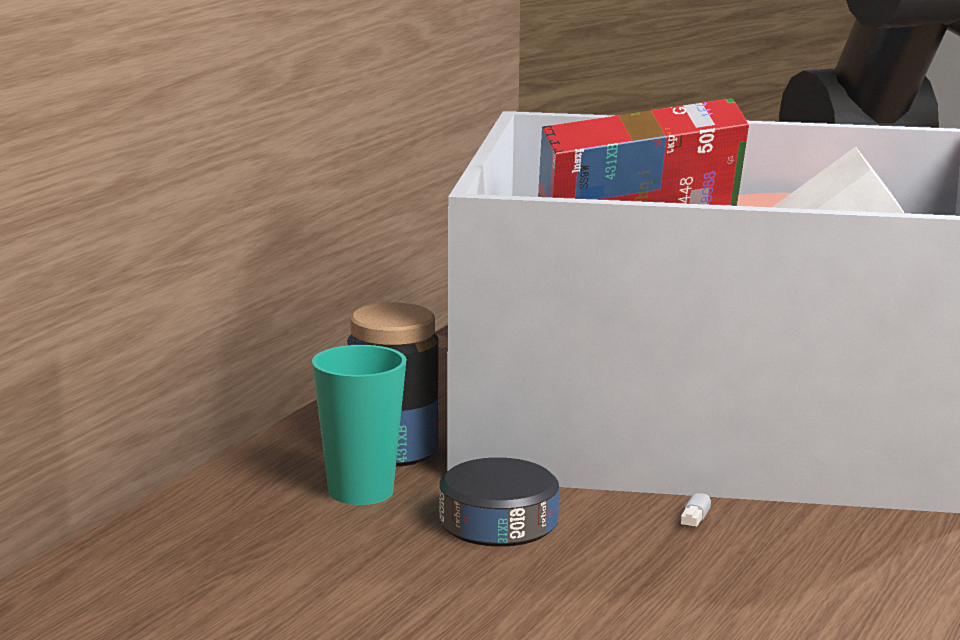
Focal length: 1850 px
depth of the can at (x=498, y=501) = 1.28 m
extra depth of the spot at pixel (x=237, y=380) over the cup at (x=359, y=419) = 0.69 m
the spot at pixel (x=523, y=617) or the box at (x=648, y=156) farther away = the box at (x=648, y=156)
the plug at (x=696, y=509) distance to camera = 1.32 m
